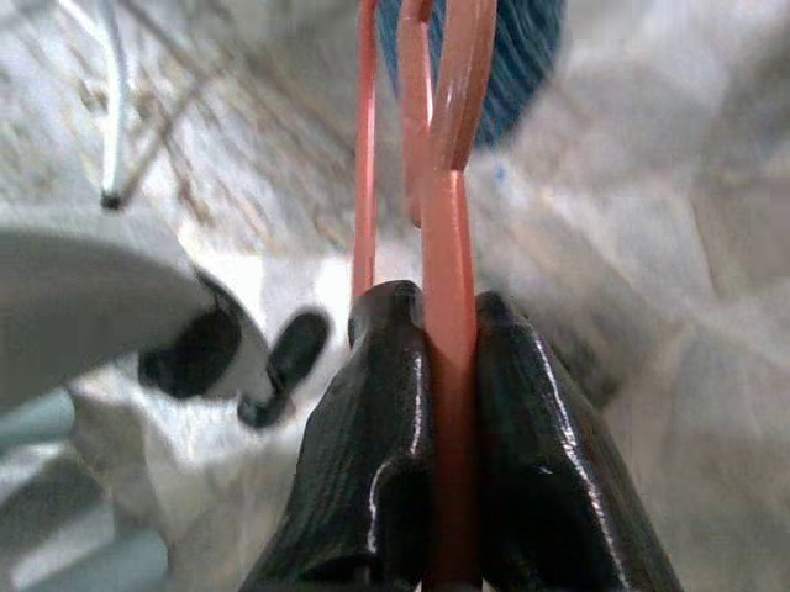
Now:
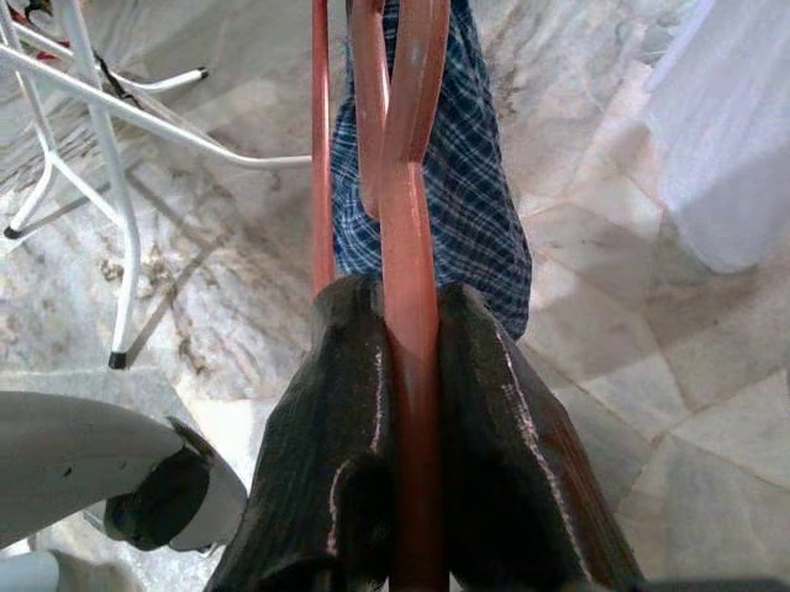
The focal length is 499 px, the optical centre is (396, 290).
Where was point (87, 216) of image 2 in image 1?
[53, 24]
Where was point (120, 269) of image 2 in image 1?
[102, 95]
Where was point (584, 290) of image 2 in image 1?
[629, 162]
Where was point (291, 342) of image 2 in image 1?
[303, 194]
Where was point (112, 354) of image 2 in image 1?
[104, 194]
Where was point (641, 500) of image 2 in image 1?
[652, 378]
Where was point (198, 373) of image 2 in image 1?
[201, 221]
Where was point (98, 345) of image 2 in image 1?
[85, 182]
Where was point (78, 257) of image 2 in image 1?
[48, 76]
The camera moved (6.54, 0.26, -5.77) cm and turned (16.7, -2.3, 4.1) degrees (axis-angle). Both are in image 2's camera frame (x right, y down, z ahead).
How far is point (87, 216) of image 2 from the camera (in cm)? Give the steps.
Same point in image 1: (53, 24)
Lens distortion: small
Corrected for the turn = (53, 24) rotated by (-16.7, 2.3, -4.1) degrees = (101, 214)
Shift in x = 101 - 87 = 14 px
Pixels from centre = 101 - 396 = -295 px
Depth = (focal length × move right - pixels from centre × move ahead) / shift = (499 × 6.54 - (-295) × (-5.77)) / 14 = (3263.46 - 1702.15) / 14 = 1561.31 / 14 = 111.5 cm
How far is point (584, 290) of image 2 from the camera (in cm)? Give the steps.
Same point in image 1: (629, 162)
Lens distortion: small
Corrected for the turn = (629, 162) rotated by (-16.7, 2.3, -4.1) degrees = (641, 292)
Shift in x = 641 - 584 = 57 px
Pixels from centre = 641 - 396 = 245 px
Depth = (focal length × move right - pixels from centre × move ahead) / shift = (499 × 6.54 - 245 × (-5.77)) / 57 = (3263.46 - (-1413.65)) / 57 = 4677.11 / 57 = 82.1 cm
